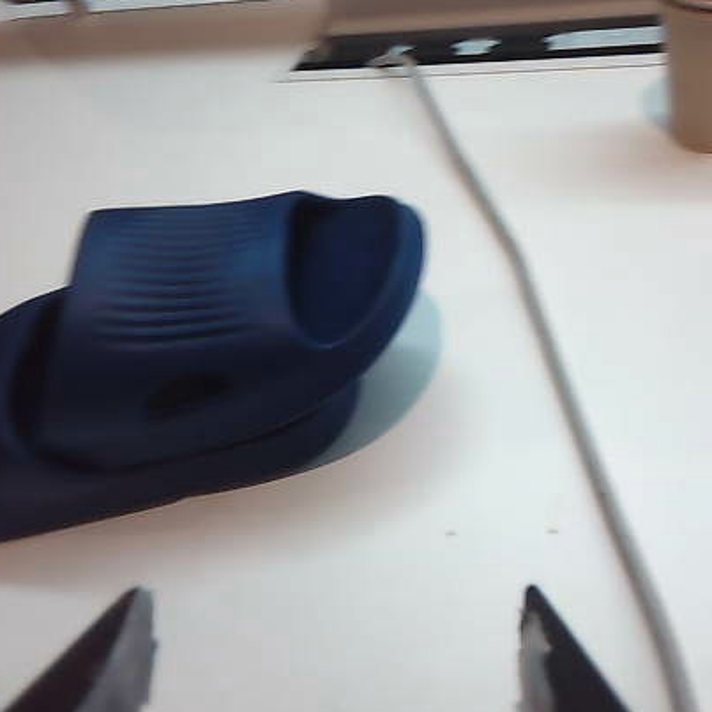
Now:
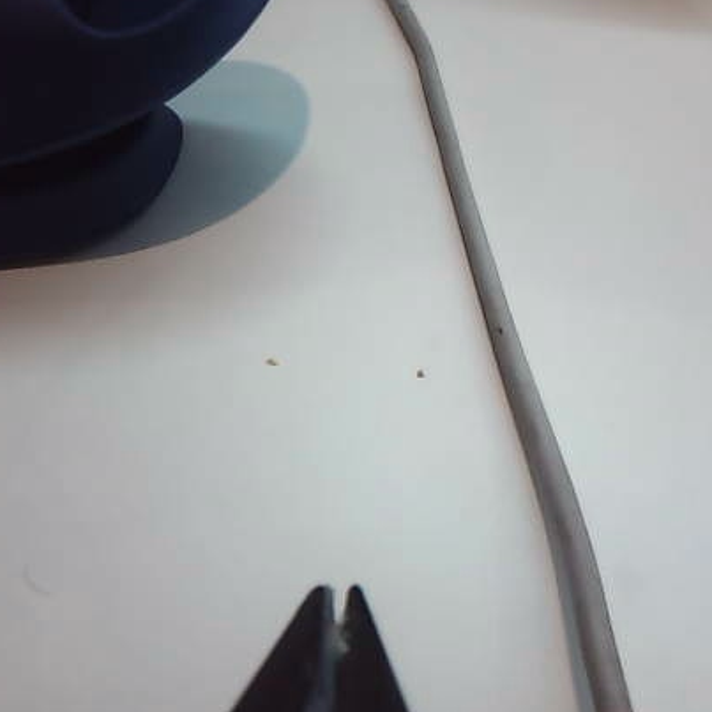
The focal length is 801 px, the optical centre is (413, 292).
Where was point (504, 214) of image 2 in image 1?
[596, 394]
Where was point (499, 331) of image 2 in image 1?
[604, 495]
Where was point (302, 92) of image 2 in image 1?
[434, 304]
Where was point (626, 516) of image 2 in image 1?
[706, 628]
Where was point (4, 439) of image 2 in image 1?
[293, 608]
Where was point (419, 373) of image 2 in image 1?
[551, 531]
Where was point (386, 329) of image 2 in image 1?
[524, 500]
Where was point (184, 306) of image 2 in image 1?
[385, 496]
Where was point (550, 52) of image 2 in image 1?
[615, 238]
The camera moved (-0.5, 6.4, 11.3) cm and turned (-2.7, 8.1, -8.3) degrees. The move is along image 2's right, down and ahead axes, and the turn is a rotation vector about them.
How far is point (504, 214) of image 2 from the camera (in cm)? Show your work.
Match in image 1: (596, 394)
Lens distortion: small
Corrected for the turn = (596, 394) rotated by (2.7, -8.1, 8.3) degrees = (466, 371)
Disparity in y = 371 - 214 = 157 px
Pixels from centre = 371 - 292 = 79 px
Depth = (focal length * move down - pixels from centre * move ahead) / disparity = (801 * 6.4 - 79 * 11.3) / 157 = (5126.4 - 892.7) / 157 = 4233.7 / 157 = 27.0 cm
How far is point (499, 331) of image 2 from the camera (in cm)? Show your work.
Match in image 1: (604, 495)
Lens distortion: small
Corrected for the turn = (604, 495) rotated by (2.7, -8.1, 8.3) degrees = (459, 468)
Disparity in y = 468 - 331 = 137 px
Pixels from centre = 468 - 292 = 176 px
Depth = (focal length * move down - pixels from centre * move ahead) / disparity = (801 * 6.4 - 176 * 11.3) / 137 = (5126.4 - 1988.8) / 137 = 3137.6 / 137 = 22.9 cm
